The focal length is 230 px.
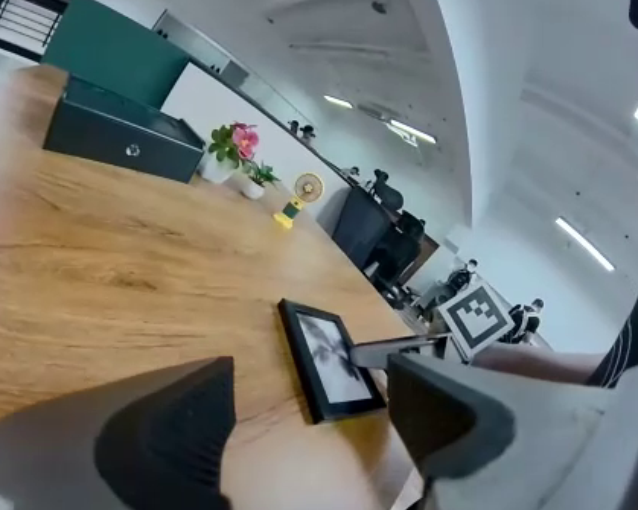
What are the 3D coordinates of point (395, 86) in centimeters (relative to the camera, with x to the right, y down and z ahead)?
(147.9, -319.0, 363.8)

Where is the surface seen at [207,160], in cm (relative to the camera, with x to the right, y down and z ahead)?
(-23.0, -19.6, 42.4)

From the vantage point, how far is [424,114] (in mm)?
3834

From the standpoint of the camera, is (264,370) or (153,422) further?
(264,370)

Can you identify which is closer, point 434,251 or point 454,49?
point 454,49

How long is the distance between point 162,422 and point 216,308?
0.189 metres

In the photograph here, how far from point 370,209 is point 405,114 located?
13.542 feet

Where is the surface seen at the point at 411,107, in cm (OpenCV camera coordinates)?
(186.7, -290.1, 388.9)

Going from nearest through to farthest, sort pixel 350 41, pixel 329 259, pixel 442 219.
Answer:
pixel 329 259 → pixel 350 41 → pixel 442 219

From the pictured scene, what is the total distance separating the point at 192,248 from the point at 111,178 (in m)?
0.153

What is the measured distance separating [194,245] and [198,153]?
0.193m

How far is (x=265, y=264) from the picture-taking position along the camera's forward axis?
0.358 meters

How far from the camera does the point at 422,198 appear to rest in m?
4.748

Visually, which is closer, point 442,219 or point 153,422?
point 153,422

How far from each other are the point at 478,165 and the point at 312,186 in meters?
2.914

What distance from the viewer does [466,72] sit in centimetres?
127.0

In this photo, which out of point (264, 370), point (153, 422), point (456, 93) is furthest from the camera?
point (456, 93)

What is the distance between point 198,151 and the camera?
0.346 metres

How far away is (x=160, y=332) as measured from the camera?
154 millimetres

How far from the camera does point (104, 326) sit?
0.121m

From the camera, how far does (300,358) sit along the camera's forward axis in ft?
0.759

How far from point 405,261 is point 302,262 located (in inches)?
63.84

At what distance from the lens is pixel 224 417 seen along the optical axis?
0.070m
